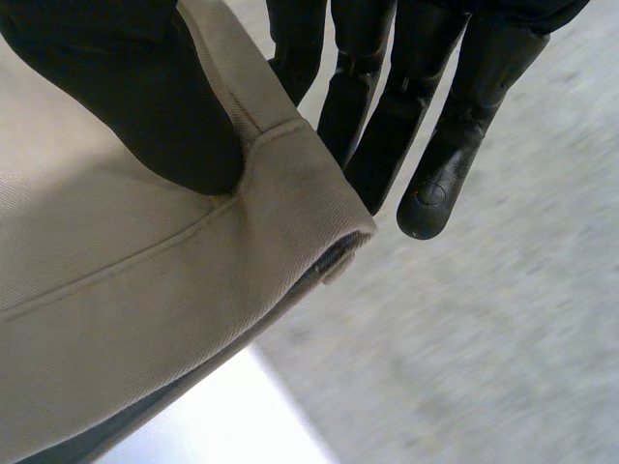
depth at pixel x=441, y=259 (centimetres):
51.3
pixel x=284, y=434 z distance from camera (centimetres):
47.9
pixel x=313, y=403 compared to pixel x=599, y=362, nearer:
pixel x=599, y=362
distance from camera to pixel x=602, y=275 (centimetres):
45.7
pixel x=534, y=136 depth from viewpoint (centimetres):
49.5
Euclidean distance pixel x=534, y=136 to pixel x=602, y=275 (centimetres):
19.0
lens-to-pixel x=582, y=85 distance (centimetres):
48.5
